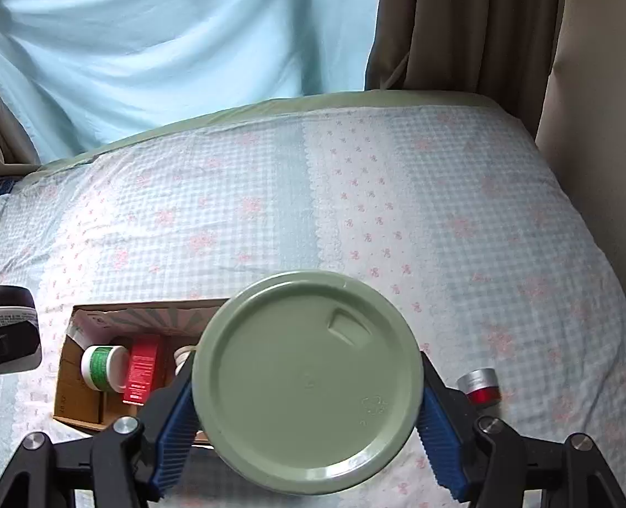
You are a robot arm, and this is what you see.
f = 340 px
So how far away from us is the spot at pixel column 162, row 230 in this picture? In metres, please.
0.590 metres.

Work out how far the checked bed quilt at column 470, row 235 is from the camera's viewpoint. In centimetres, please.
That's 50.9 centimetres.

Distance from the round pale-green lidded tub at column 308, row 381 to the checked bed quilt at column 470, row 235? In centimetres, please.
~49.4 centimetres

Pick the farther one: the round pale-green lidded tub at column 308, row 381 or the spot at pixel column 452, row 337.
The spot at pixel column 452, row 337 is further.

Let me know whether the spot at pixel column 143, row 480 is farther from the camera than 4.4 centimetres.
yep

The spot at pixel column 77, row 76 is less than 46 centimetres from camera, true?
nope

